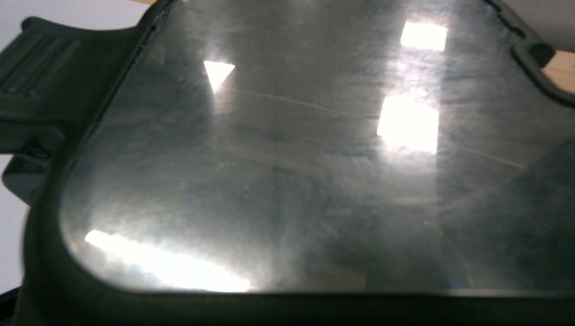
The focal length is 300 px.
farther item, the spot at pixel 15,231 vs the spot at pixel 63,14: the spot at pixel 63,14
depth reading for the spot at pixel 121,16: 22.4 cm
